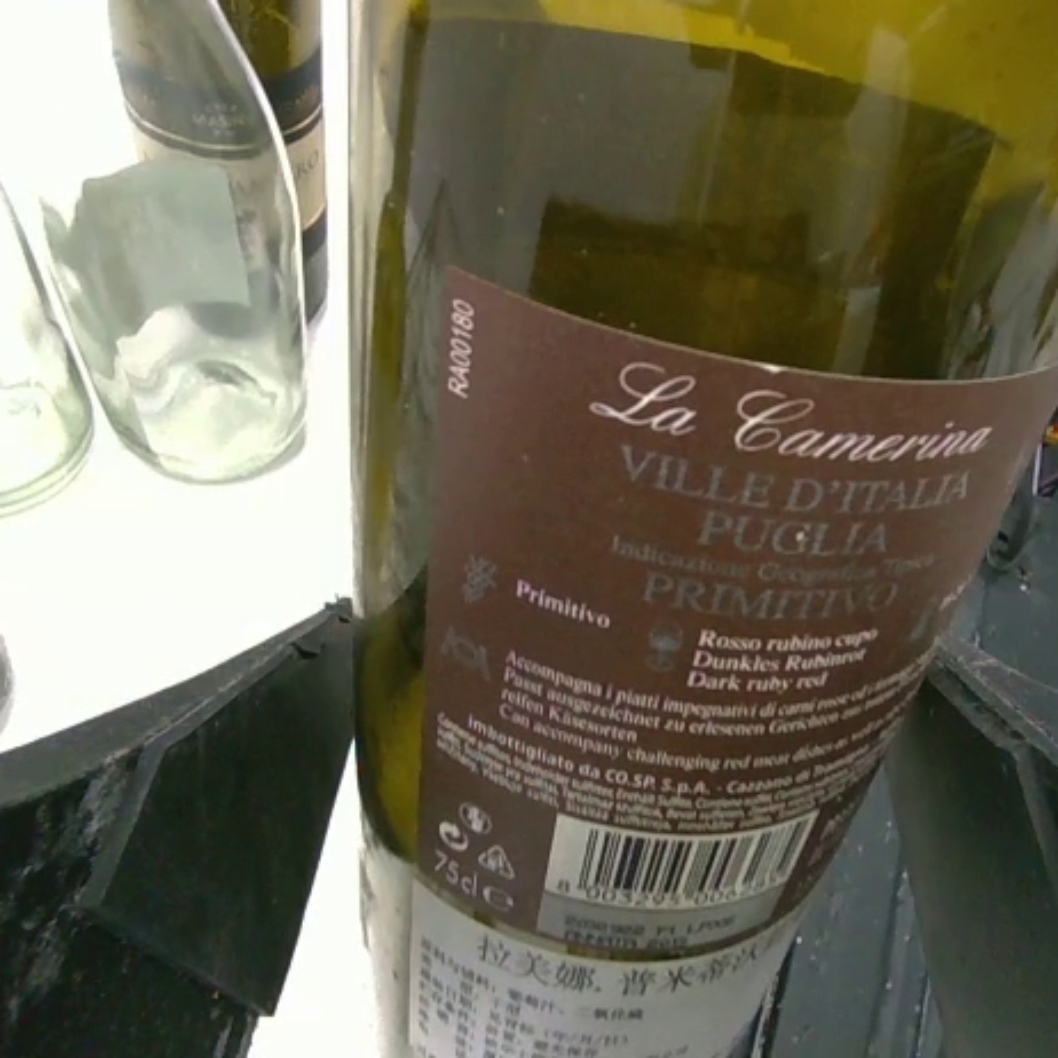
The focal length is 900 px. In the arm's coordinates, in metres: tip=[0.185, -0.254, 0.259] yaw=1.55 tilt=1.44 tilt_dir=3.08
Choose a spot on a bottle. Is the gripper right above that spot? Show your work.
Bottle: pixel (733, 243)
Going straight down, the gripper lands at: (617, 632)
Offset right in the image ≈ -0.013 m (as if seen from straight overhead; perspective puts the point's pixel right of the landing spot)
Offset up in the image ≈ -0.011 m (as if seen from straight overhead; perspective puts the point's pixel above the landing spot)
Image right, in the arm's axes = (cos(yaw), sin(yaw)) = (cos(1.55), sin(1.55)) = (0.021, 1.000)
Image up, in the arm's axes = (-sin(yaw), cos(yaw)) = (-1.000, 0.021)
Move = offset right × image right + offset up × image up = -0.013 × (0.021, 1.000) + (-0.011) × (-1.000, 0.021) = (0.011, -0.013) m
New position = tip + move = (0.185, -0.254) + (0.011, -0.013) = (0.196, -0.267) m
Length of the move = √(0.011² + (-0.013)²) = 0.017 m
Lined up (within 0.02 m)? 0.017 < 0.02, so yes
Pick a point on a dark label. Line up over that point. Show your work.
Dark label: pixel (704, 559)
Going straight down, the gripper lands at: (617, 632)
Offset right in the image ≈ -0.008 m (as if seen from straight overhead; perspective puts the point's pixel right of the landing spot)
Offset up in the image ≈ -0.025 m (as if seen from straight overhead; perspective puts the point's pixel above the landing spot)
Image right, in the arm's axes = (cos(yaw), sin(yaw)) = (cos(1.55), sin(1.55)) = (0.021, 1.000)
Image up, in the arm's axes = (-sin(yaw), cos(yaw)) = (-1.000, 0.021)
Move = offset right × image right + offset up × image up = -0.008 × (0.021, 1.000) + (-0.025) × (-1.000, 0.021) = (0.025, -0.009) m
New position = tip + move = (0.185, -0.254) + (0.025, -0.009) = (0.210, -0.263) m
Length of the move = √(0.025² + (-0.009)²) = 0.027 m
Already lined up (within 0.02 m)? 0.027 ≥ 0.02, so no
